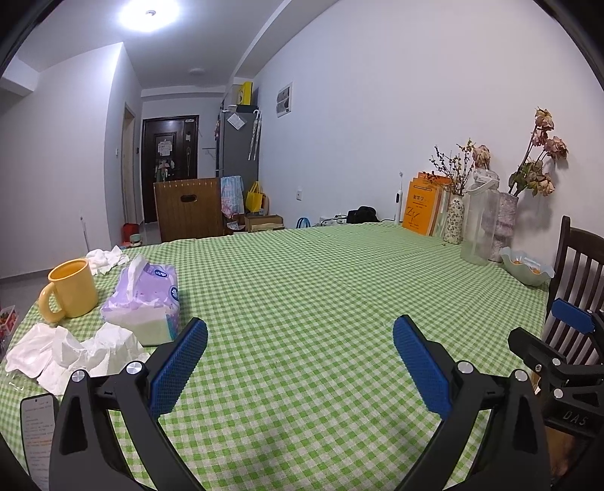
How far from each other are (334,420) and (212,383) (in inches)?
5.13

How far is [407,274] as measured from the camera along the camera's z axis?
49.1 cm

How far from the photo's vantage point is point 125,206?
8.800 feet

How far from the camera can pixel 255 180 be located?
10.079 ft

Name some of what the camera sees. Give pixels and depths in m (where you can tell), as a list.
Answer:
- green checked tablecloth (302,295): 0.399 m
- phone (38,434)
- yellow mug (72,293)
- clear jug (481,223)
- purple tissue pack (145,298): 0.235 m
- green snack bowl (527,268)

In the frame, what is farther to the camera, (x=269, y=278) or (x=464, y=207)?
(x=464, y=207)

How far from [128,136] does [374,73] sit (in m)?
3.851

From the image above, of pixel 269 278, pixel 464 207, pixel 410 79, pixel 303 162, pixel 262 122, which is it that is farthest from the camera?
pixel 262 122

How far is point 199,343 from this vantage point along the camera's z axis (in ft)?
0.323

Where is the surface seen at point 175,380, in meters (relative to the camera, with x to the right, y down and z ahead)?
(-0.048, 0.049, 0.071)

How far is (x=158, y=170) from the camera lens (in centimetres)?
378.2

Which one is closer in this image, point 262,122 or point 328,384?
point 328,384

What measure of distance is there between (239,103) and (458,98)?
3069 mm

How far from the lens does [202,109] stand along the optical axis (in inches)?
147.48

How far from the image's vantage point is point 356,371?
0.773 ft

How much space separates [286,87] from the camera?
6.612 feet

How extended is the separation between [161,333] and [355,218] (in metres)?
1.163

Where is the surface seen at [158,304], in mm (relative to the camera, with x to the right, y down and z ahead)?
(-172, 61, 240)
